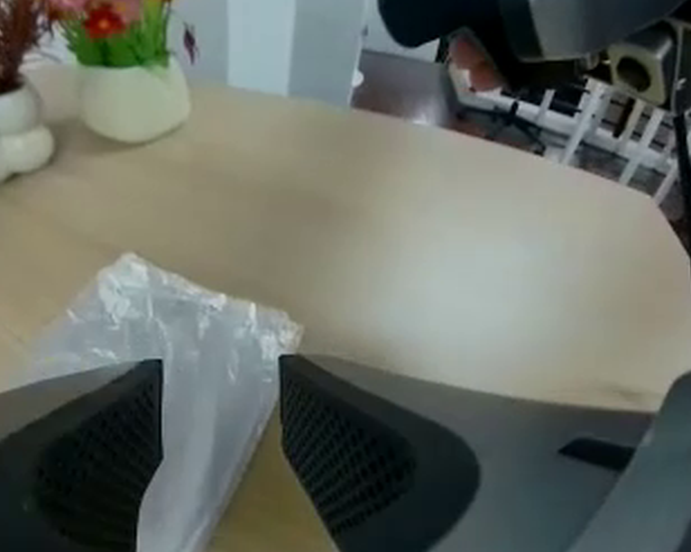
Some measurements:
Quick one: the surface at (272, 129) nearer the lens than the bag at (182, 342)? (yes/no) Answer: no
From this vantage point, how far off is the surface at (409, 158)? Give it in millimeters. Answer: It's about 341 mm away.
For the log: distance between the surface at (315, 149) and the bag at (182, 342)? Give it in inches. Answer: About 9.0 in, straight-line.
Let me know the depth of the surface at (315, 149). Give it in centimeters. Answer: About 31.9 cm from the camera.
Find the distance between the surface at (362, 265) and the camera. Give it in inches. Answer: Around 9.1 in.
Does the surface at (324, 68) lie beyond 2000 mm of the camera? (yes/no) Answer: no
